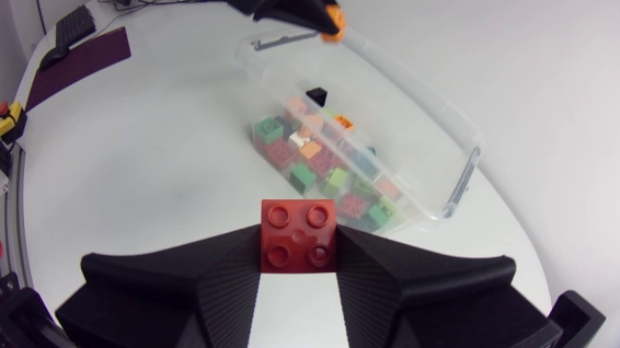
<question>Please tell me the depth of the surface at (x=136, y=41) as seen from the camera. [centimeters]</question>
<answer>Somewhere near 49.1 cm.</answer>
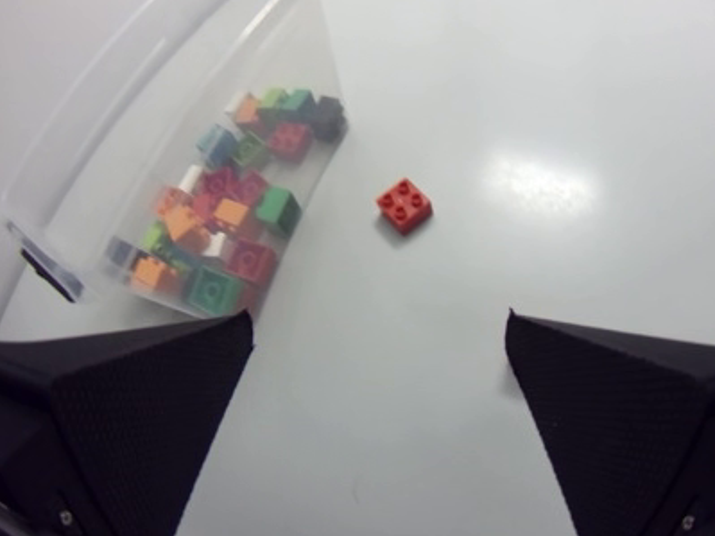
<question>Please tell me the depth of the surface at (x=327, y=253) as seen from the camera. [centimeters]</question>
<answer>Somewhere near 33.4 cm.</answer>
